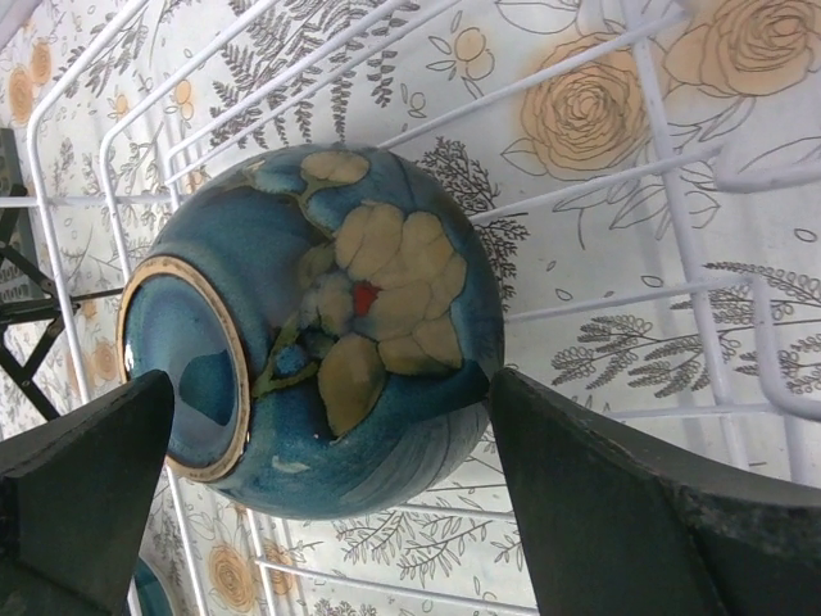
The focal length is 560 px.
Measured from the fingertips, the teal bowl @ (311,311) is 2.9 cm away.
